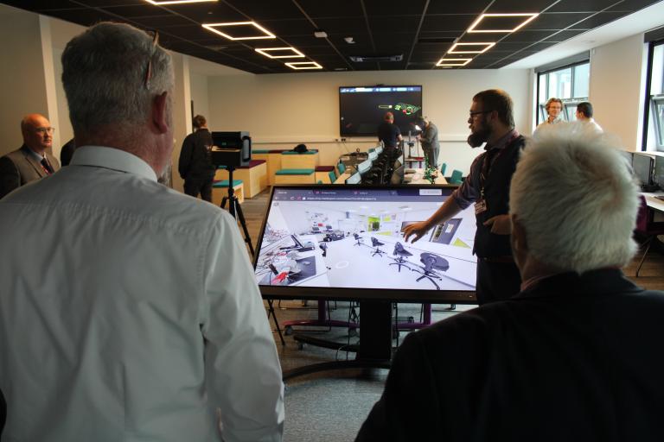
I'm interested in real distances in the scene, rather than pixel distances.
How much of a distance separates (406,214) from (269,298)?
2.70 ft

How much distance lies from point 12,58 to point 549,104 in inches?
267

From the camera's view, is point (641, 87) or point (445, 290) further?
point (641, 87)

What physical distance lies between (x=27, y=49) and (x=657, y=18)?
800 cm

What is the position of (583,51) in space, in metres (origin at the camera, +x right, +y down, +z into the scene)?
(5.01, -3.39, 10.05)

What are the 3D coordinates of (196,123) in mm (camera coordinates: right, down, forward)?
(-1889, -1370, 7043)

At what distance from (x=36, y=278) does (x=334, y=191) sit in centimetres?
192

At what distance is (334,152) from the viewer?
14578mm

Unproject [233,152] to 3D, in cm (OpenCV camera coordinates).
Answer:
(-86, -59, 437)

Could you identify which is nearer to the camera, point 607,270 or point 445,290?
point 607,270

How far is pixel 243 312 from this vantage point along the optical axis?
2.96ft

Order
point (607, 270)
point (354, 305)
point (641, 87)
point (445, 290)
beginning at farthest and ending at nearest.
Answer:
point (641, 87), point (354, 305), point (445, 290), point (607, 270)

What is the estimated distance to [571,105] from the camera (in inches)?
436

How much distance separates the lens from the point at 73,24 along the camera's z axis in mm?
6684

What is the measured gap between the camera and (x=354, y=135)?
47.1 ft

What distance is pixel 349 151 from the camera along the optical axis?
14.5 m

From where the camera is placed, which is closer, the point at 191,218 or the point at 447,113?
the point at 191,218

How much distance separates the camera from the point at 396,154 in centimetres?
623

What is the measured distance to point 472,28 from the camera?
7250 mm

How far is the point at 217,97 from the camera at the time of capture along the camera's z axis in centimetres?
1470

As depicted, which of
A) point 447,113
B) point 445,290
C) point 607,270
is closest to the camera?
point 607,270

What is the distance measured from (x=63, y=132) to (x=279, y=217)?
8.61 meters

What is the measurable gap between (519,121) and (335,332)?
12.1 metres
